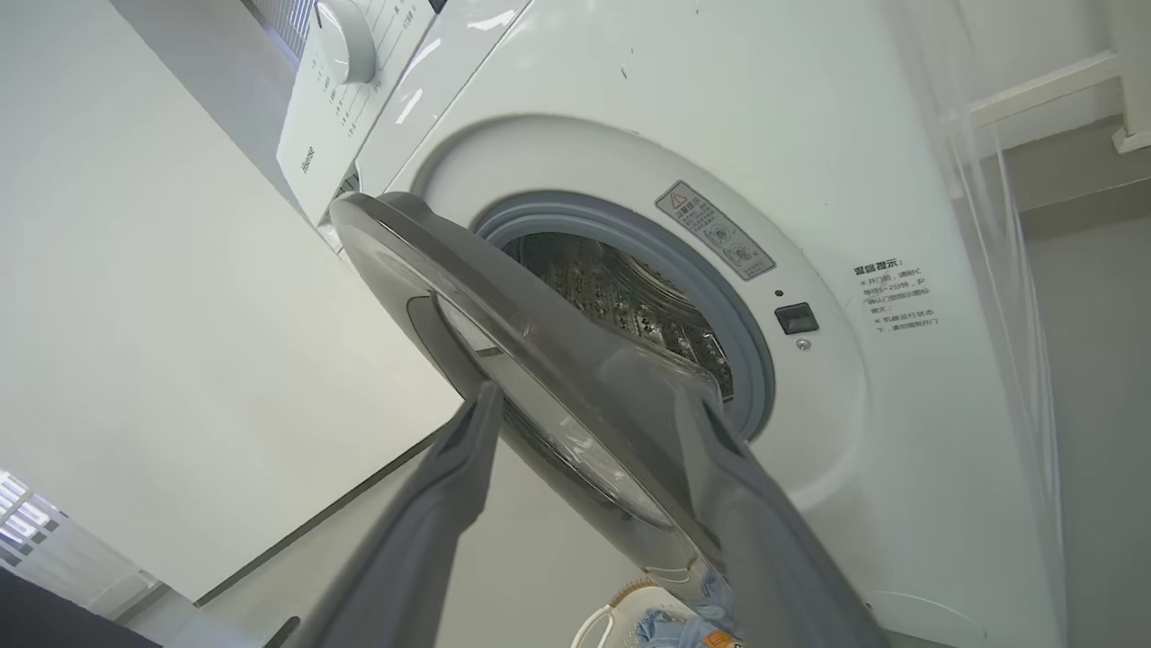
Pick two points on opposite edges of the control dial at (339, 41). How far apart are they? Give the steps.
Physical size: about 3.8 cm
Endpoints: (319, 44), (372, 38)
Apparent size = sqrt((372 - 319)^2 + (44 - 38)^2) = 53 px
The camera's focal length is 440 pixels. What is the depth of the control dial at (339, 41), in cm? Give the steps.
Distance from the camera = focal length * physical size / apparent size = 440 * 3.8 / 53 = 31.5 cm
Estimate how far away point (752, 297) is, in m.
0.282
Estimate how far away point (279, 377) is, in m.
1.607
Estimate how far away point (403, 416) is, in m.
1.765
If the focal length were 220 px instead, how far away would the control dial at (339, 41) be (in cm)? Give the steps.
Distance from the camera = focal length * physical size / apparent size = 220 * 3.8 / 53 = 15.8 cm
